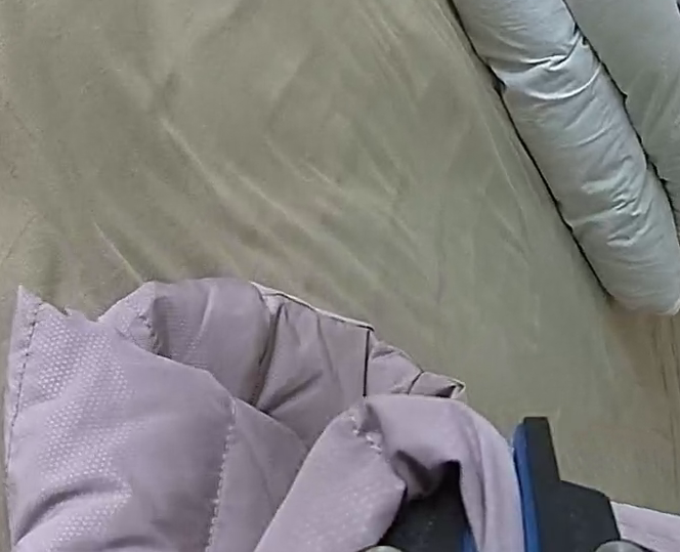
What distance separates the bed at (30, 25) from the camera in cm?
20.3 cm
What depth would a depth sensor at the camera report for the spot at (380, 138) in cm?
44.4 cm
I'd like to know the distance between the spot at (64, 391) and the spot at (413, 214). (in cm)
34.0 cm
